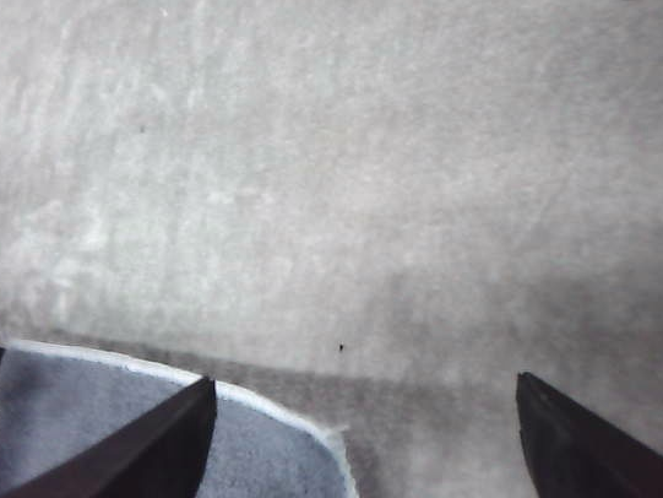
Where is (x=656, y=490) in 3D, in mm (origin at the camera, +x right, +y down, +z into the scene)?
(45, 34, 75)

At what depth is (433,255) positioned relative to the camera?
164mm

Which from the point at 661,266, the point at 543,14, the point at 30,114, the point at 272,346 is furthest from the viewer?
the point at 30,114

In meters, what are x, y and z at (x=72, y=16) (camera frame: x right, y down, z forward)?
(-0.165, -0.148, 0.369)

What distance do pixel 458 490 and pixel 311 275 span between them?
84mm

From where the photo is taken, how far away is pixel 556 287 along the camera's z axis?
0.140 metres

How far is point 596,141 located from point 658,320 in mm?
49

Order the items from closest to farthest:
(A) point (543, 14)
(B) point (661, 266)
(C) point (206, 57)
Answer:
(B) point (661, 266) < (A) point (543, 14) < (C) point (206, 57)

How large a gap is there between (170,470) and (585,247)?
108 millimetres

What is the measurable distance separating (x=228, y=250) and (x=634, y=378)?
15.2 centimetres

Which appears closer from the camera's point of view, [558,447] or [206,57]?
[558,447]

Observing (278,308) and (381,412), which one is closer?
(381,412)

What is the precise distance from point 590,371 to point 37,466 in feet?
0.852

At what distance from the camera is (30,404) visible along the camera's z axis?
0.945 ft

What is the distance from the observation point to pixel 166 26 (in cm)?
29.3

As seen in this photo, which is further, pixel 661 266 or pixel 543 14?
pixel 543 14

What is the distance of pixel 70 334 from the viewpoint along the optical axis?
0.283 meters

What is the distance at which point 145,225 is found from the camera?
26.4 centimetres

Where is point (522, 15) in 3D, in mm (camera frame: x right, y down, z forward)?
(57, -70, 165)

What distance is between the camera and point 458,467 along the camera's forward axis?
0.144 metres

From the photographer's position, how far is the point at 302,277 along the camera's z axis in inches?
7.68

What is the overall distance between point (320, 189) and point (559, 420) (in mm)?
123

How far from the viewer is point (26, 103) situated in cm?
38.5
